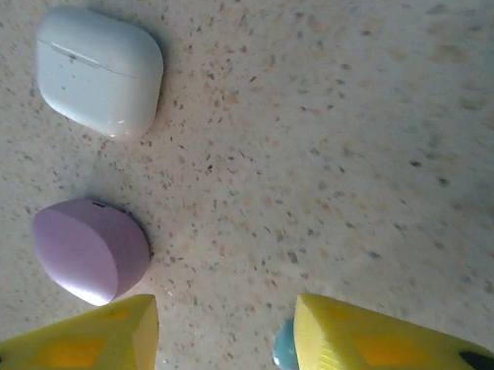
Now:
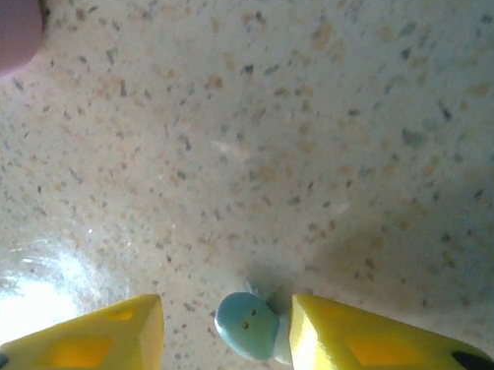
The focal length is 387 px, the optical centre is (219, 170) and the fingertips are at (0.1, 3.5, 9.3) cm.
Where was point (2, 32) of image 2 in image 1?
[131, 270]
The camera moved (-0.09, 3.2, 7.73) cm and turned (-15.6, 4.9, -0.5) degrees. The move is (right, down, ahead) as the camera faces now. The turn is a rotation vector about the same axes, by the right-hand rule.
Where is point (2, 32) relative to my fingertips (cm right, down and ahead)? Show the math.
Match in image 1: (131, 270)
Lens distortion: small
With the camera's turn undone = (131, 270) rotated by (15.6, -4.9, 0.5) degrees = (98, 163)
Disparity in y = 163 − 32 = 131 px
Pixels from centre = 163 − 170 = -7 px
Depth = (focal length × move down − pixels from centre × move ahead) ÷ disparity = (387 × 3.2 − (-7) × 7.73) ÷ 131 = (1238.4 − (-54.11)) ÷ 131 = 1292.51 ÷ 131 = 9.9 cm
Right of the camera = (x − centre x) × depth ÷ focal length = (2 − 219) × 9.9 ÷ 387 = -5.6 cm
Down from the camera = (y − centre y) × depth ÷ focal length = (32 − 170) × 9.9 ÷ 387 = -3.5 cm
From the fingertips = (right, down, depth) − fingertips = (-5.6, -3.5, 9.9) − (0.1, 3.5, 9.3) = (-5.7, -7.0, 0.6) cm
Would the fingertips close on that exact spot? no
